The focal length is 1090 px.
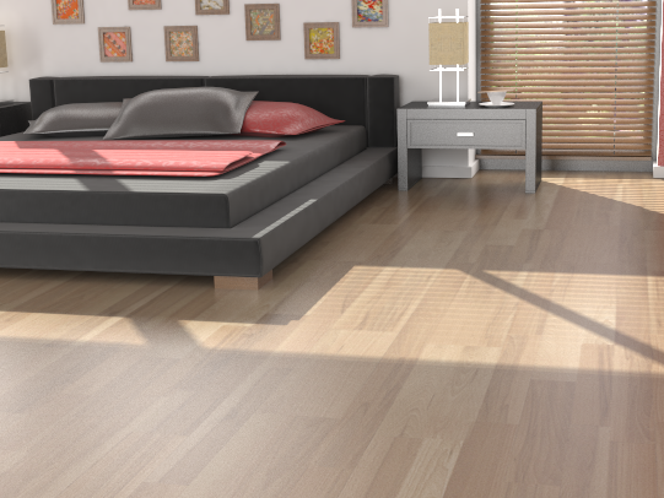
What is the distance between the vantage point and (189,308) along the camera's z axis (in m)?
3.56

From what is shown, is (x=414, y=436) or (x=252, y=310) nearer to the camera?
(x=414, y=436)

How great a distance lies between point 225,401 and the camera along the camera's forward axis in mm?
2721

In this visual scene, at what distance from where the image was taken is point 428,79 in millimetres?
5870

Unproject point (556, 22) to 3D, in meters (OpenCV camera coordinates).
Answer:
(1.24, -1.25, 5.95)

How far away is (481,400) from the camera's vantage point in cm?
267

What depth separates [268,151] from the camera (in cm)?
473

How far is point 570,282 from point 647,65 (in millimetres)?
2520

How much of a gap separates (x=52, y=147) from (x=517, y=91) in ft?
8.39

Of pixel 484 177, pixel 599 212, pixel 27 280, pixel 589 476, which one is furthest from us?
pixel 484 177

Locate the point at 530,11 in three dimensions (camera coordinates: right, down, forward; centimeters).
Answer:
(109, -130, 592)

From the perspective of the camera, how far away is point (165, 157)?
4433mm

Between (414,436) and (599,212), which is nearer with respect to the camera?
(414,436)

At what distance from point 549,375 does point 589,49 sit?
3.48m

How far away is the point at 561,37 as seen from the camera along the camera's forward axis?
591cm

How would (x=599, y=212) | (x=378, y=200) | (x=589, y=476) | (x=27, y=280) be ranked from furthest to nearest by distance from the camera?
(x=378, y=200) > (x=599, y=212) > (x=27, y=280) > (x=589, y=476)

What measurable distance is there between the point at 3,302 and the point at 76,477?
1.53 m

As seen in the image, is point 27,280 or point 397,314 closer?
point 397,314

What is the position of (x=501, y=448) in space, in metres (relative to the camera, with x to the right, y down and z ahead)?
(0.37, 0.44, 2.39)

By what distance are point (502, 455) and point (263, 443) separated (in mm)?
534

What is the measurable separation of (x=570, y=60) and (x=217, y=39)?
1.97 m

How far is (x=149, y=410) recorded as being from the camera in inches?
106

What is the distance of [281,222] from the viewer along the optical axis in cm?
394
